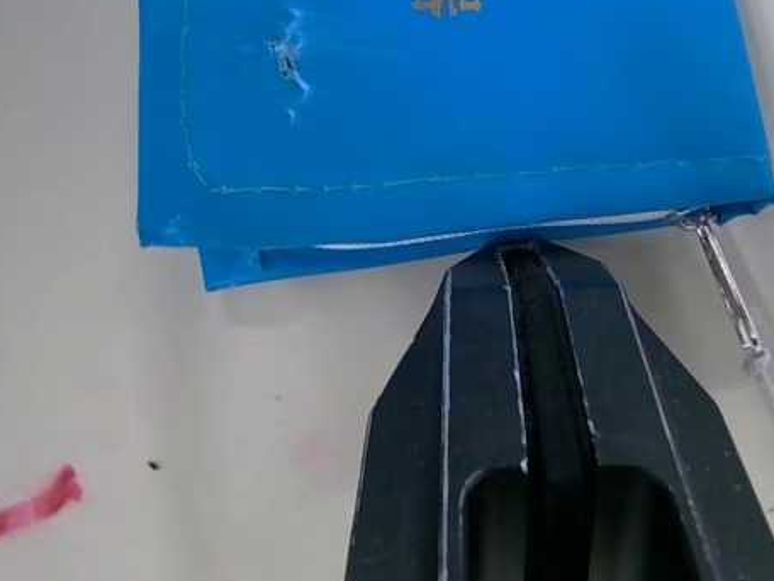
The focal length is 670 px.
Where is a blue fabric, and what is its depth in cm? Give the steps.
Location: (381, 63)
Edges: (141, 52), (745, 52)
Span in the image = 745 − 141 = 604 px
Real span ≈ 8.5 cm
Distance = focal length × real span / span in the image = 670 × 8.5 / 604 = 9.4 cm
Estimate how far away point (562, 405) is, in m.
0.063
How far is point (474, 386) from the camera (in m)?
0.064
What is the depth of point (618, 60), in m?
0.094
